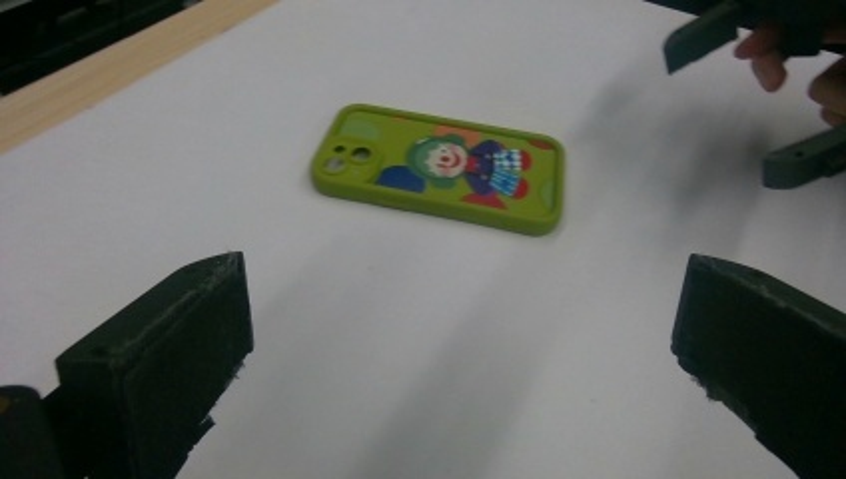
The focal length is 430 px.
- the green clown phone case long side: 6 in
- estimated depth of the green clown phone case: 10 in
